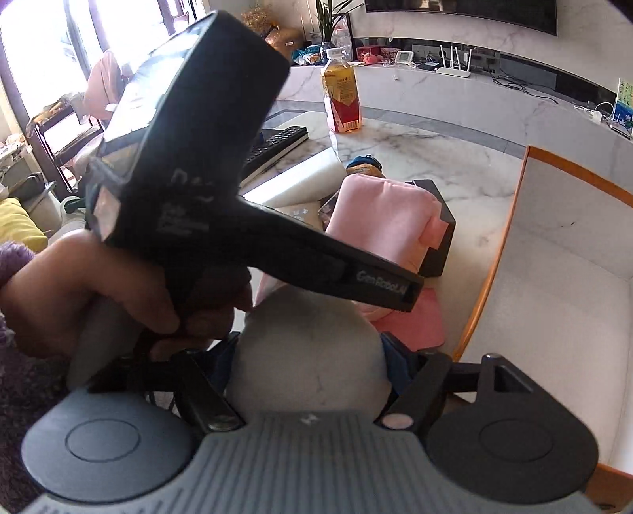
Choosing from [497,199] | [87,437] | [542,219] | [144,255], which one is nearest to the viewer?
[87,437]

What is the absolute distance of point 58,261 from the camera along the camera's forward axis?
3.05 inches

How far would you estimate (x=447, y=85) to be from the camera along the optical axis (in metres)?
1.283

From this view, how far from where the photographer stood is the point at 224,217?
90 millimetres

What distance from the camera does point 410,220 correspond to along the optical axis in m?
0.210

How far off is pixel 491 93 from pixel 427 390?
1.681m

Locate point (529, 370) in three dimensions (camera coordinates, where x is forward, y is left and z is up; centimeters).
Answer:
(19.8, -19.3, -9.1)

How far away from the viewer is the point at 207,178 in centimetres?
8.2

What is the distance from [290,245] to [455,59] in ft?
6.118

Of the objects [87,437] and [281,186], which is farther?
[281,186]

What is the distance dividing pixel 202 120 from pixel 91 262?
2.38 inches

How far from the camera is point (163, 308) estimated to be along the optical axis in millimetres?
98

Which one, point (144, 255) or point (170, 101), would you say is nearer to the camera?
point (170, 101)

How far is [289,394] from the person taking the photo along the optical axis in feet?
0.313

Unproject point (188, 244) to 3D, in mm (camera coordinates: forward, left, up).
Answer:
(90, 40, 7)

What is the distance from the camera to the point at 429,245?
21.3cm

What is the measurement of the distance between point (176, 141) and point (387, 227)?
0.176 metres

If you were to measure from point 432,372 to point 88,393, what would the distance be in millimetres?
98

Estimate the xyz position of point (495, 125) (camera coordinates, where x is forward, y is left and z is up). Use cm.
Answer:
(123.8, -99.1, 76.3)

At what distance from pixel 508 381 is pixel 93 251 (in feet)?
0.465

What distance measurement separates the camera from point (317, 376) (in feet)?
0.325

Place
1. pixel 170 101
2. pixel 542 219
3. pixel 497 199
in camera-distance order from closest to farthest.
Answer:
pixel 170 101, pixel 542 219, pixel 497 199

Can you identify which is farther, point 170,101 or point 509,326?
point 509,326
